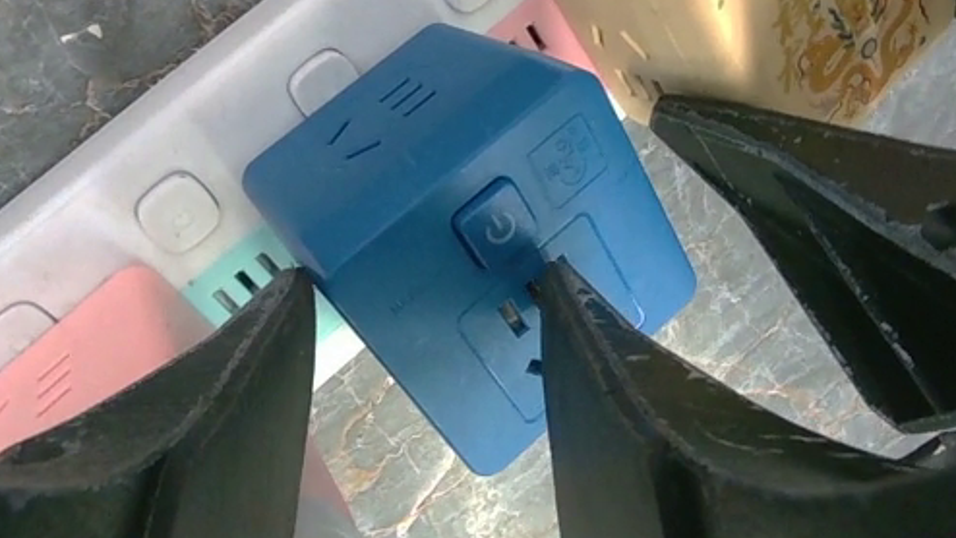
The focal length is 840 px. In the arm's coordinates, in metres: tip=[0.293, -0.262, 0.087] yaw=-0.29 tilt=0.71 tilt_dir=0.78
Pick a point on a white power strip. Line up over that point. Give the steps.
White power strip: at (140, 204)
Going straight down, the gripper lands at: (424, 283)
Offset right in the image: about -0.043 m
Offset up in the image: about 0.006 m
Image right, in the arm's axes = (cos(yaw), sin(yaw)) = (cos(-0.29), sin(-0.29)) = (0.958, -0.286)
Image up, in the arm's axes = (-sin(yaw), cos(yaw)) = (0.286, 0.958)
Move = offset right * image right + offset up * image up = -0.043 * (0.958, -0.286) + 0.006 * (0.286, 0.958) = (-0.039, 0.018) m
New position = tip + move = (0.293, -0.262) + (-0.039, 0.018) = (0.254, -0.244) m
Length of the move = sqrt((-0.039)^2 + 0.018^2) = 0.043 m
Already lined up (within 0.02 m)? 0.043 >= 0.02, so no
